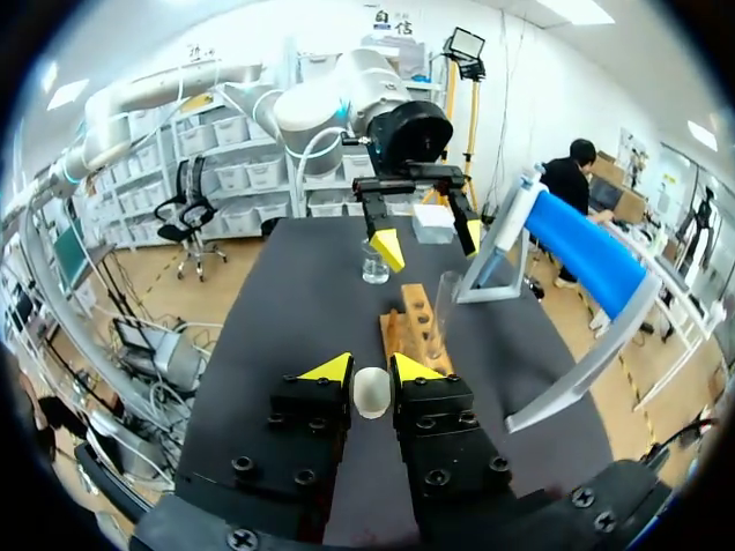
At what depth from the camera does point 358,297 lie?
19.59 inches

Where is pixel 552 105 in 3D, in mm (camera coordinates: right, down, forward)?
(2151, -1958, 1669)

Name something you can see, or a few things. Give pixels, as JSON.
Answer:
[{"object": "stopper", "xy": [371, 392]}]

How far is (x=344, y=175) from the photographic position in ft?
6.178

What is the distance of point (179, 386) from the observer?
79.8cm

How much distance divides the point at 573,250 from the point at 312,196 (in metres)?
2.202

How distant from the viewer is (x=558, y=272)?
1.804 meters

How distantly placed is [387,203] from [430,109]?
204.9 centimetres

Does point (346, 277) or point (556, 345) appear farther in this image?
point (346, 277)

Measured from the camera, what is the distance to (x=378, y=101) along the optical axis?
24.1 centimetres

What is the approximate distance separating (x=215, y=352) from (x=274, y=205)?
187.7cm

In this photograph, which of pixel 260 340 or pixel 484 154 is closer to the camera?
pixel 260 340

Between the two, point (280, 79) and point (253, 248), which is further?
point (253, 248)

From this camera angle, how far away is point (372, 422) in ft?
0.968

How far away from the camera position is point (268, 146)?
196.4 centimetres

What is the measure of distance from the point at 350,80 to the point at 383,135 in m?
0.157

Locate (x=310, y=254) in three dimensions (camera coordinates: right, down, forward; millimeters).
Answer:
(-149, -54, 624)

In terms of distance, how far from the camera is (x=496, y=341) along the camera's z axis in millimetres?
395
